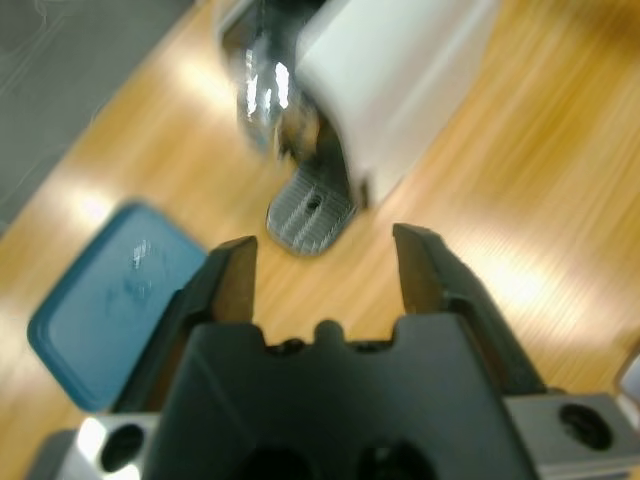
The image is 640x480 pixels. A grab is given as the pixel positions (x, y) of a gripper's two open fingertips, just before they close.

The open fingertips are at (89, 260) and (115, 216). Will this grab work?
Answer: No

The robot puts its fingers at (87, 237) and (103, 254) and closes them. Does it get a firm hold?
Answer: Yes

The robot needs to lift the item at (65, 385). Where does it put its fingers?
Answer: [[67, 261], [104, 256]]

